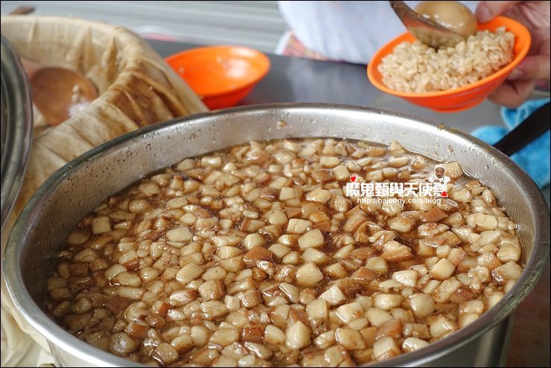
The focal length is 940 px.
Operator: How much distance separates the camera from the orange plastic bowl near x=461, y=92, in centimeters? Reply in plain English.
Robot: Seen from the camera, the orange plastic bowl near x=461, y=92 lies at a depth of 72.5 cm.
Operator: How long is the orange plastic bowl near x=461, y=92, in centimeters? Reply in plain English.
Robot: The estimated length of the orange plastic bowl near x=461, y=92 is 12.1 cm.
